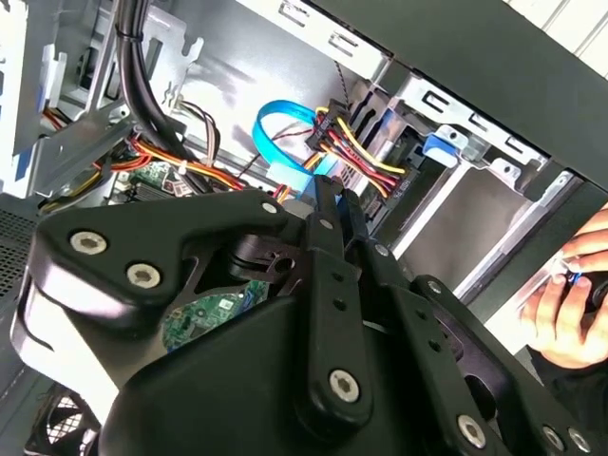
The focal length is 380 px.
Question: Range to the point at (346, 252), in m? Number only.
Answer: 0.13

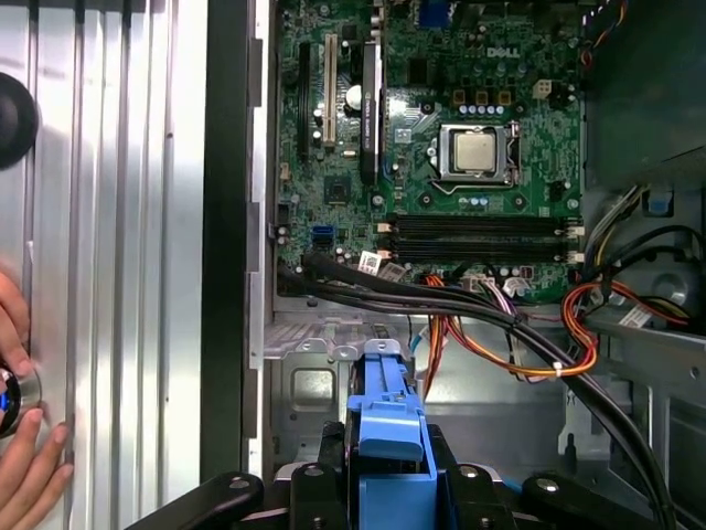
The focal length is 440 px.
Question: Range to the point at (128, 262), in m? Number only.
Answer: 0.37

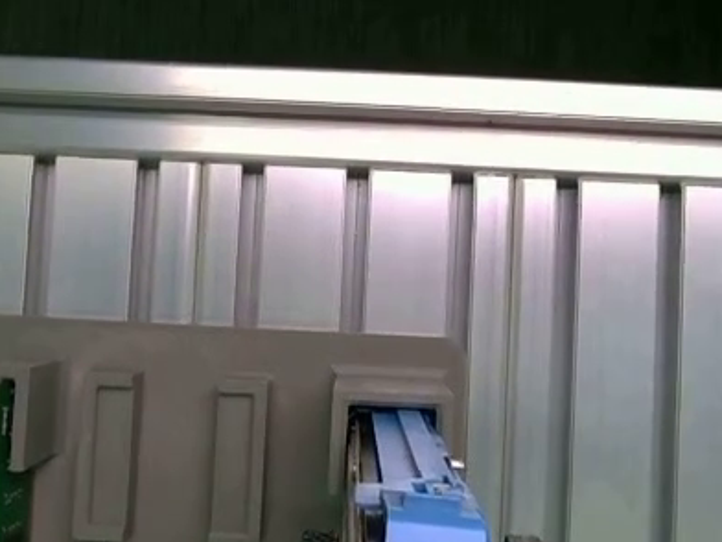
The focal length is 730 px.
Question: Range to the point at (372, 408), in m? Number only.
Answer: 0.24

